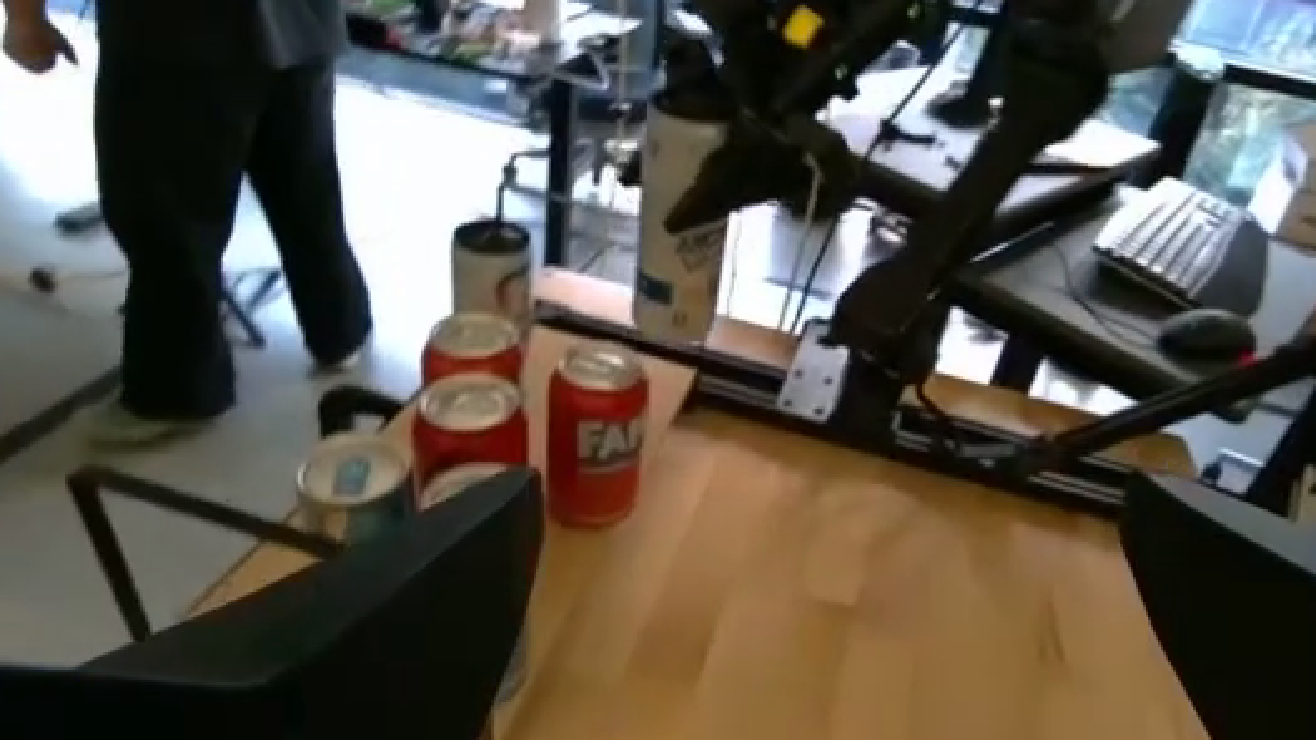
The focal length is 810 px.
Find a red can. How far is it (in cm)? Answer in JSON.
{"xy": [600, 380], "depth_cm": 51.1}
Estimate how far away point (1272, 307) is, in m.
1.053
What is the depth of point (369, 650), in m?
0.067
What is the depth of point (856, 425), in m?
0.764
